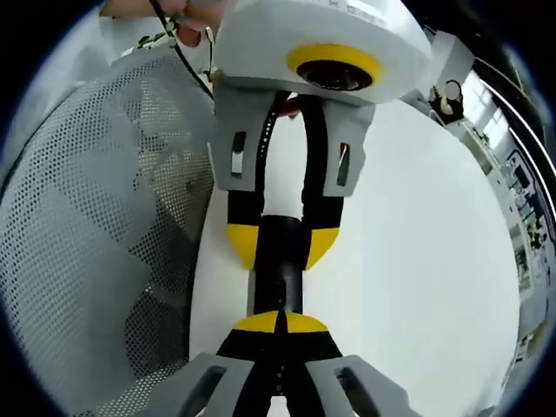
For this image, is the camera closer to the remote seen at [281, 279] or not, when compared with pixel [227, 84]? Answer: no
For this image, is the camera closer to pixel [337, 234] or not, when compared with pixel [346, 232]? Answer: yes
For this image, is the camera closer to pixel [380, 336] or not, when compared with pixel [391, 189]? Answer: yes
For this image, is the camera closer to pixel [346, 175] or not, when compared with pixel [425, 272]? Answer: yes
Give me the direct distance from pixel [425, 272] to the remote seen at [281, 279]. Round it. Answer: 19 centimeters
What's the 3D distance pixel [346, 175] to pixel [391, 189]? Round it. Answer: 17 centimeters
